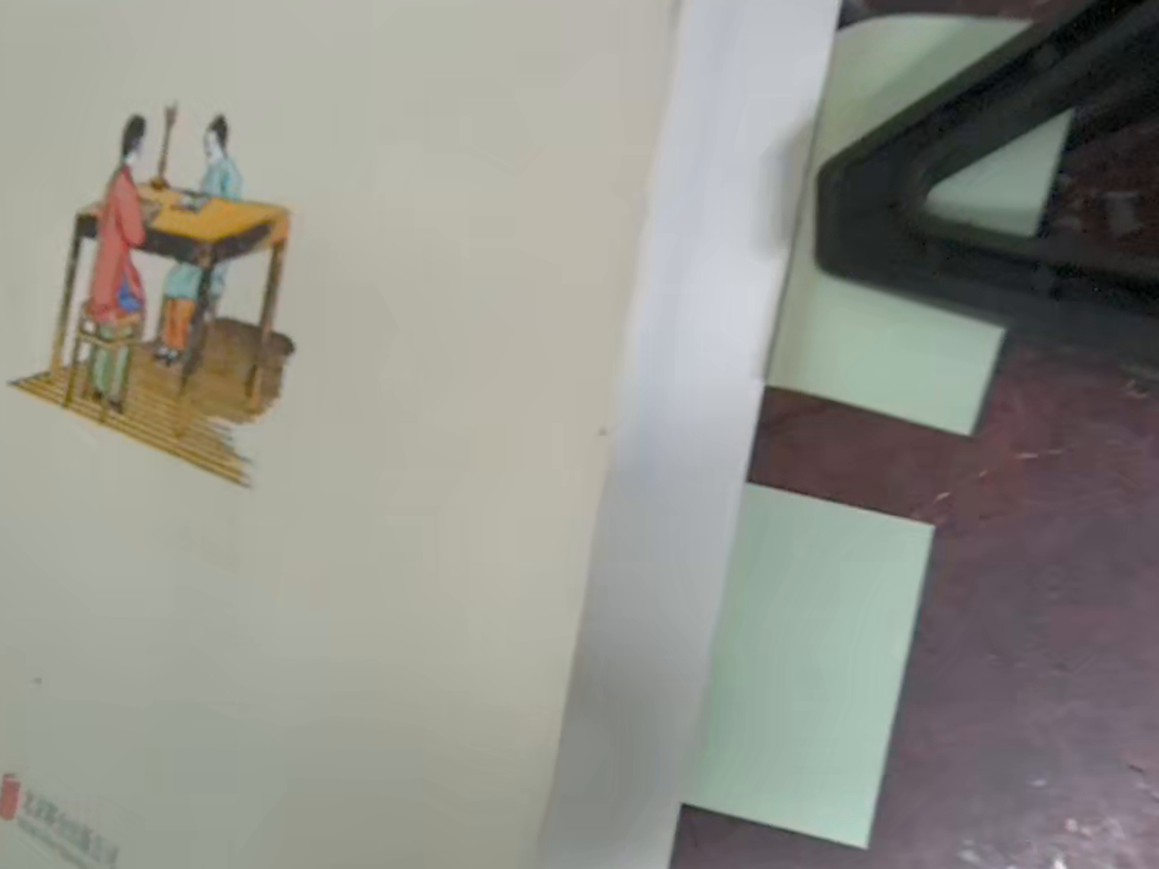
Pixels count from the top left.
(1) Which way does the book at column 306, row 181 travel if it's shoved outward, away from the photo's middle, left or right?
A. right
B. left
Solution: B.
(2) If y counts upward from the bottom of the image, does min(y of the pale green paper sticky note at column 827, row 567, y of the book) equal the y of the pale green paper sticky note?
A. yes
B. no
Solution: A.
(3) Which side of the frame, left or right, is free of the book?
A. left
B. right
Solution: B.
